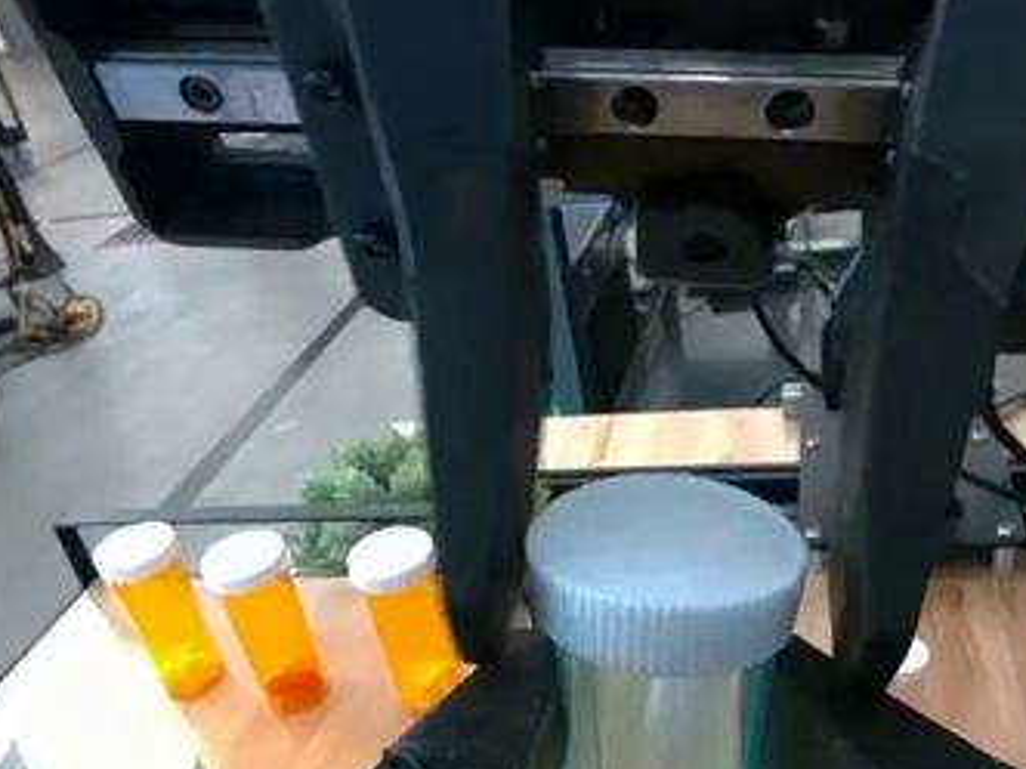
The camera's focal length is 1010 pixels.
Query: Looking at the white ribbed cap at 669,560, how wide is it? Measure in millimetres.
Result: About 26 mm.
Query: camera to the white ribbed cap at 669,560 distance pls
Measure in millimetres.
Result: Depth: 97 mm.
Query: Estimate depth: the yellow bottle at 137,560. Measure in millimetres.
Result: The depth is 334 mm.
